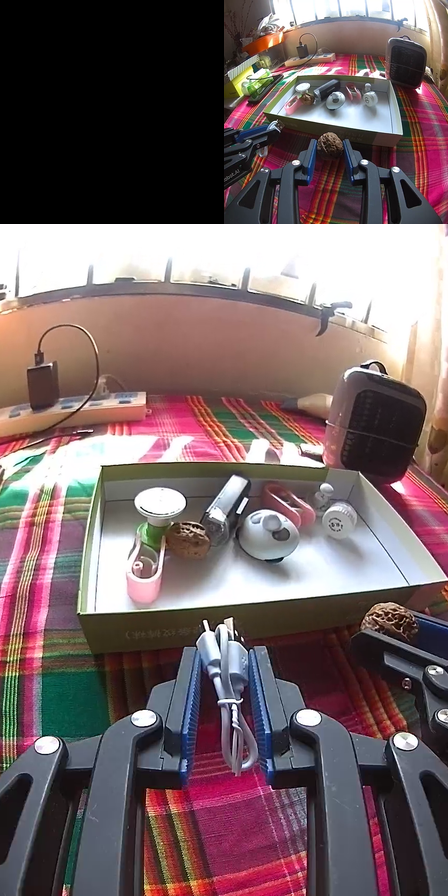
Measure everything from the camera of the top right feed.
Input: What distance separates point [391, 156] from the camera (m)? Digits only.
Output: 0.132
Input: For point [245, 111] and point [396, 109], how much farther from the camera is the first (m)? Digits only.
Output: 0.089
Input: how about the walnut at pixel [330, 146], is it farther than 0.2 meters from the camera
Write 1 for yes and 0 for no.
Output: 0
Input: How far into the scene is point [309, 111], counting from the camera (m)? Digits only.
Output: 0.211
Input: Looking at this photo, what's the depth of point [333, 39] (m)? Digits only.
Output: 0.485
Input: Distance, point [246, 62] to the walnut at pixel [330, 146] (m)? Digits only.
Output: 0.517
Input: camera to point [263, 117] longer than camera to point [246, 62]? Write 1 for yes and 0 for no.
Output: 0
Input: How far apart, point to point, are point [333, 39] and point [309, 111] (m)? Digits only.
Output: 0.482
